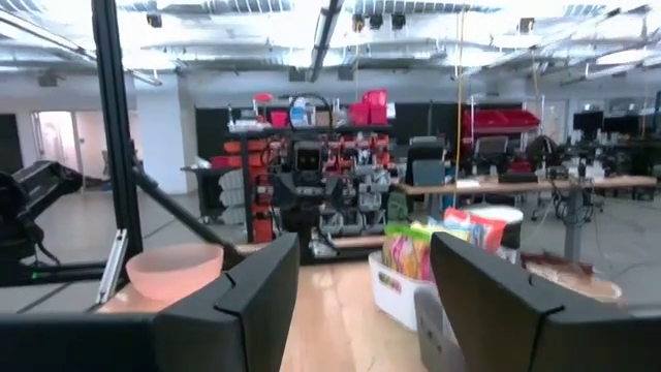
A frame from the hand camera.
**Question:** Depth check: which is nearer the camera, the surface at 336,328 or the surface at 82,117?
**Answer:** Of the surface at 336,328 and the surface at 82,117, the shallower in depth is the surface at 336,328.

**Question:** Depth check: which is nearer the camera, the surface at 228,266 or the surface at 521,171?
**Answer:** Of the surface at 228,266 and the surface at 521,171, the shallower in depth is the surface at 228,266.

**Question:** Depth check: which is nearer the camera, the surface at 213,253 or the surface at 589,73?
**Answer:** Of the surface at 213,253 and the surface at 589,73, the shallower in depth is the surface at 213,253.

**Question:** Distance of the surface at 252,154 from the lens?
**Answer:** From the viewpoint of this photo, the surface at 252,154 is 274 cm away.

**Question:** Distance of the surface at 336,328 relative to the surface at 589,73?
**Answer:** The Euclidean distance from the surface at 589,73 to the surface at 336,328 measures 575 cm.

**Question:** In three-dimensional space, how far apart are the surface at 228,266 and the surface at 82,117?
**Answer:** In the real scene, the surface at 228,266 and the surface at 82,117 are separated by 476 cm, point to point.

